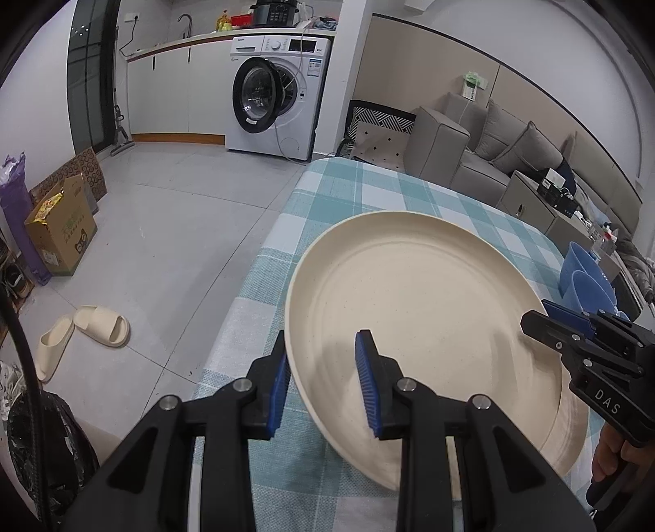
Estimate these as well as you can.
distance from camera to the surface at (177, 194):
109.0 cm.
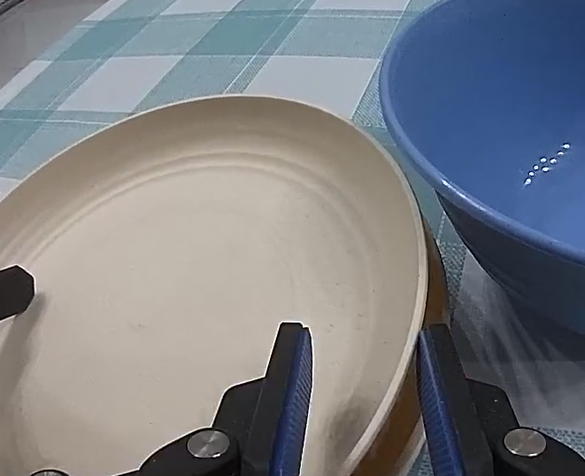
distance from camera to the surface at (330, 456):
13.6 cm.
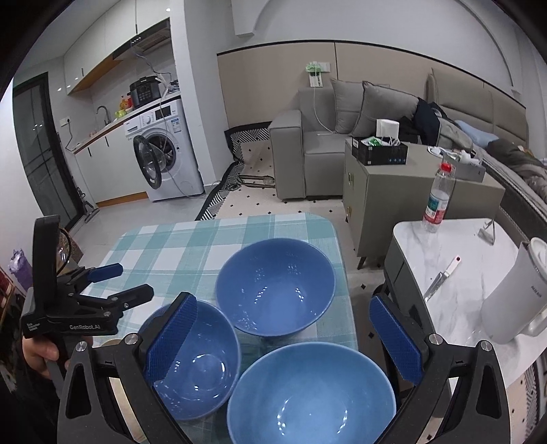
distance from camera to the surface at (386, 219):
68.6 cm.
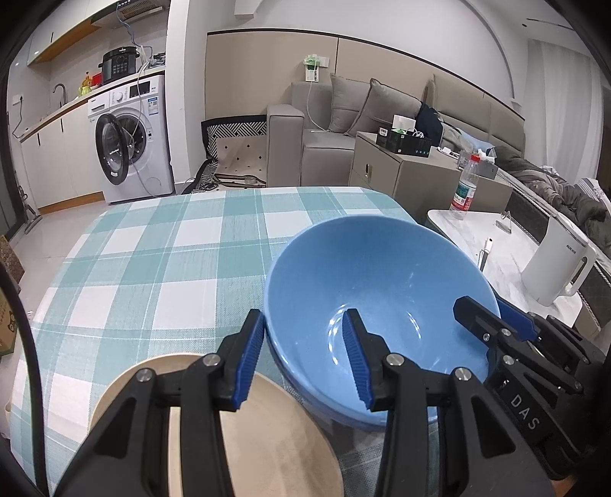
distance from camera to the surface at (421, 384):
6.1 cm.
